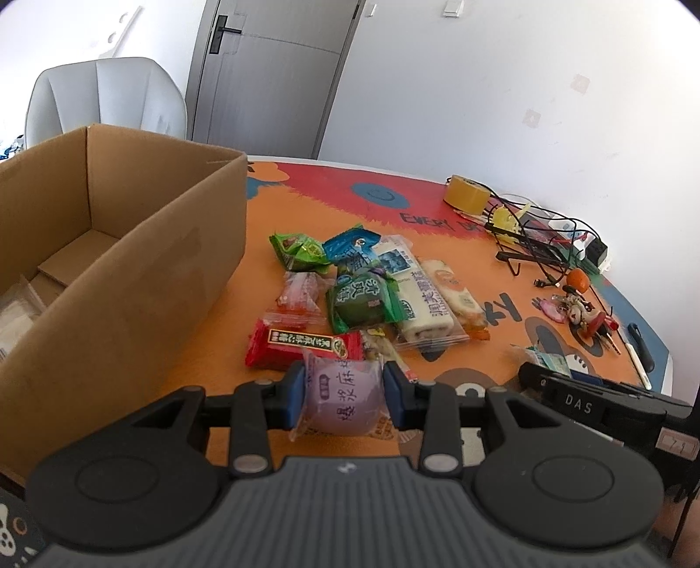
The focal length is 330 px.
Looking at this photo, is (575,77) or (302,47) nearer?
(575,77)

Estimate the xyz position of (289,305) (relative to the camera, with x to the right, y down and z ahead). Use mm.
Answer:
(-36, 9, 206)

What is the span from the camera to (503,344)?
0.28 metres

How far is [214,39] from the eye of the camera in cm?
123.4

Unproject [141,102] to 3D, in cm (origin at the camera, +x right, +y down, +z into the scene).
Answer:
(-54.8, -50.6, 63.3)

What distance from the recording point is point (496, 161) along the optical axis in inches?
35.19

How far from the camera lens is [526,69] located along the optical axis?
710 millimetres

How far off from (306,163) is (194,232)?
16.92 inches

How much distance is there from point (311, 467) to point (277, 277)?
215 millimetres

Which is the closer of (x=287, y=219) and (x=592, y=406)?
(x=592, y=406)

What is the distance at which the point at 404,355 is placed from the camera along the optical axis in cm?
23.4

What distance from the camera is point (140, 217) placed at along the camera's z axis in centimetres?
21.2

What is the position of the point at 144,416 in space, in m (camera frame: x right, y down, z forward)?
(-0.057, 0.036, 0.075)

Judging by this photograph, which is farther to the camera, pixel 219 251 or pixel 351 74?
pixel 351 74

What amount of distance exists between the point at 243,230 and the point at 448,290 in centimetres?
17.5

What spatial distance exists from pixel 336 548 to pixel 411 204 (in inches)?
19.87

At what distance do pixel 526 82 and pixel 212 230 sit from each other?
40.83 inches

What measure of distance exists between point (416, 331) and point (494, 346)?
0.320 ft

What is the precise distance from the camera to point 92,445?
5.4 cm

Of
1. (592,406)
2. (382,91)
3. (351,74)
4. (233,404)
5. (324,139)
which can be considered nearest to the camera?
(233,404)

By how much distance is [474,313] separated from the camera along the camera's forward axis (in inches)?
10.17

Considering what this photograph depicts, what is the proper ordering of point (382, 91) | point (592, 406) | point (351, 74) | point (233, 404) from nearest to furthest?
point (233, 404)
point (592, 406)
point (382, 91)
point (351, 74)

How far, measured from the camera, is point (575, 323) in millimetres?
351
